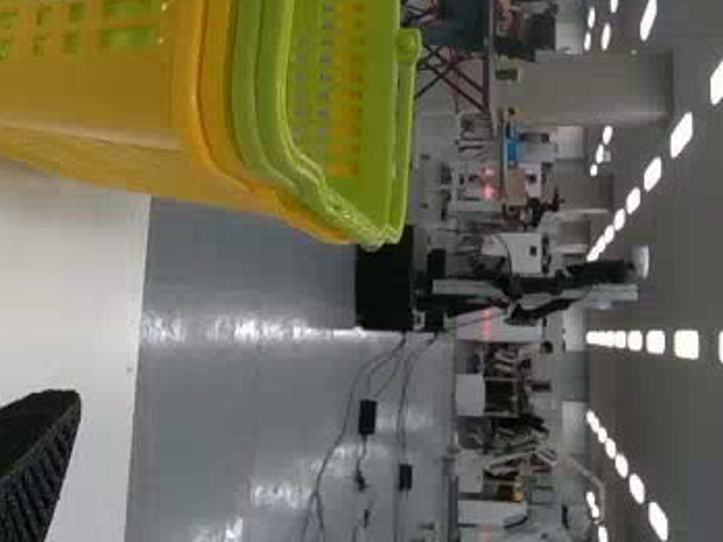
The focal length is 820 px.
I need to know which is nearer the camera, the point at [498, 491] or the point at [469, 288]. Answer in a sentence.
Comparing how far the point at [498, 491] and the point at [469, 288] are from the camera, the nearer is the point at [469, 288].

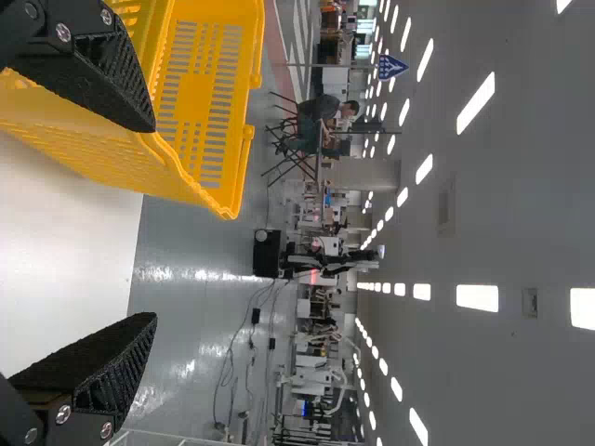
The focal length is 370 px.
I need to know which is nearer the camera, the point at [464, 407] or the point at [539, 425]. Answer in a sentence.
Comparing how far the point at [464, 407] and the point at [539, 425] are from the camera, the nearer is the point at [539, 425].

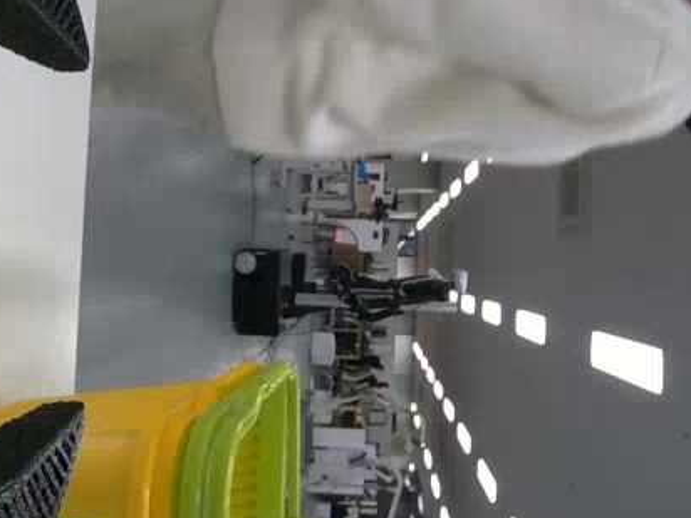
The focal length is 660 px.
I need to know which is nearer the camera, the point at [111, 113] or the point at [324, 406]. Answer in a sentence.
Comparing how far the point at [111, 113] and the point at [324, 406] are from the camera, the nearer is the point at [111, 113].

